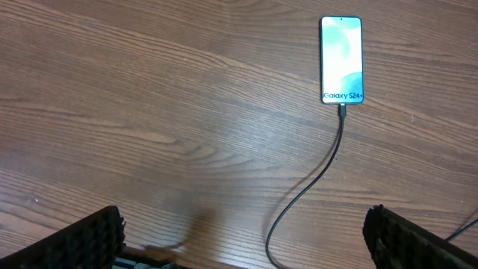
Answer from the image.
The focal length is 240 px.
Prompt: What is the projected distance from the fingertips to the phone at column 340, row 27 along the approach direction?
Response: 0.398 m.

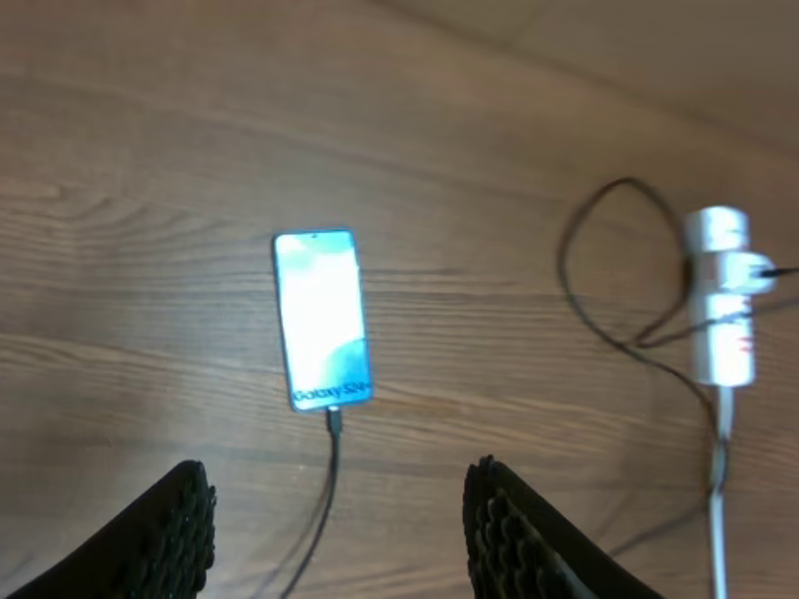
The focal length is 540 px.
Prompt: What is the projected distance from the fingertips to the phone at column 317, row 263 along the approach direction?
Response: 0.377 m.

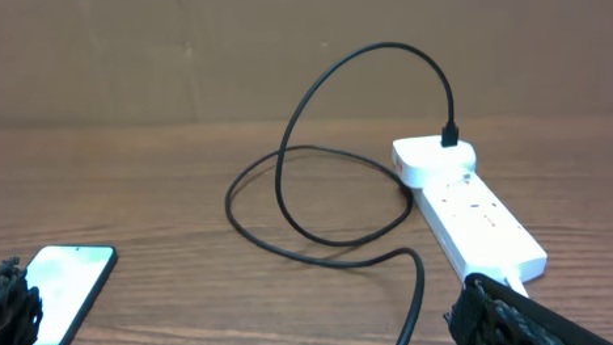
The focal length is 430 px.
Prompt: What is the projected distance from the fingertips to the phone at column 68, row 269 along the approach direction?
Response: 0.209 m.

